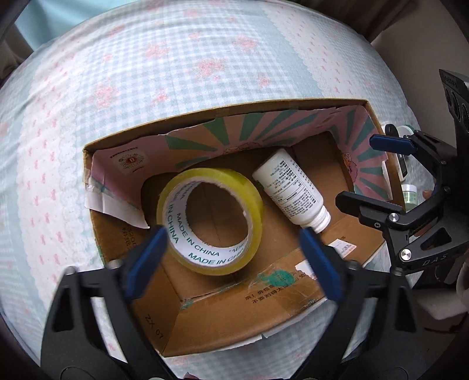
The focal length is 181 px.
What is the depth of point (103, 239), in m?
0.094
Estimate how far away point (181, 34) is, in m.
0.253
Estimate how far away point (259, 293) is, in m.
0.145
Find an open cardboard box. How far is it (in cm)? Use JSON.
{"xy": [287, 304], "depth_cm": 11.9}
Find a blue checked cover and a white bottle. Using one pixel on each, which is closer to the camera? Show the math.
Blue checked cover: pixel (175, 73), depth ≈ 23.3 cm
White bottle: pixel (291, 192), depth ≈ 19.2 cm
Comparison: 19.2 < 23.3
Answer: white bottle
